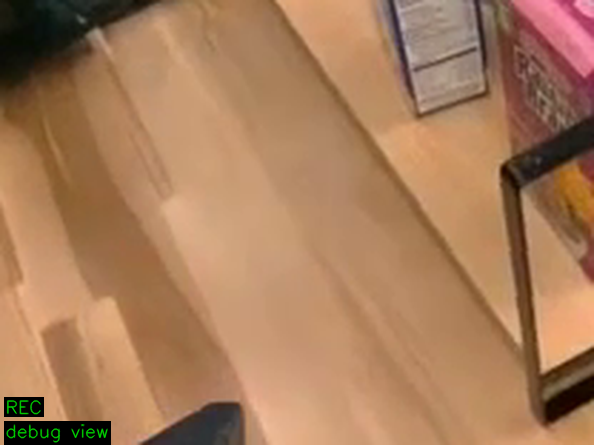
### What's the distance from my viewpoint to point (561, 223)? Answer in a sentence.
Seen from the camera, point (561, 223) lies at a depth of 15.6 inches.

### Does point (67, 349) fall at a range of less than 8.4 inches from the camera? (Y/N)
N

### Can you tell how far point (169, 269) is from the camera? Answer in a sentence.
Measured from the camera, point (169, 269) is 20.6 inches away.

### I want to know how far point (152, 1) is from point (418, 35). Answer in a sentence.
Taking depth into account, point (152, 1) and point (418, 35) are 11.4 inches apart.

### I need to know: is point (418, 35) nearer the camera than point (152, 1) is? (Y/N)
Y

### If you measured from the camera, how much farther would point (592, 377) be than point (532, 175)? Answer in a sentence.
Relative to point (532, 175), point (592, 377) is further back by 5.7 inches.

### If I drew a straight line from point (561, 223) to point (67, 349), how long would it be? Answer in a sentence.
The real-world distance between point (561, 223) and point (67, 349) is approximately 10.7 inches.

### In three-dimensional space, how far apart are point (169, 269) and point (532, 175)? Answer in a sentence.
The direct distance between point (169, 269) and point (532, 175) works out to 11.3 inches.

